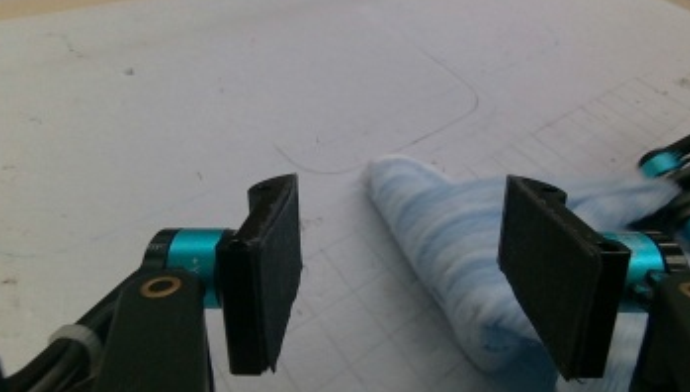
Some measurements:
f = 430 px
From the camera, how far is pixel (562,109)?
286 mm.
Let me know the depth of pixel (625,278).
69 mm.
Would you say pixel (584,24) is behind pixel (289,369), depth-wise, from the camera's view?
Yes.
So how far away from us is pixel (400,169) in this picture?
211 mm.
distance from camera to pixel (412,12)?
358 mm.
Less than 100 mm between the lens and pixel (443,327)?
No.
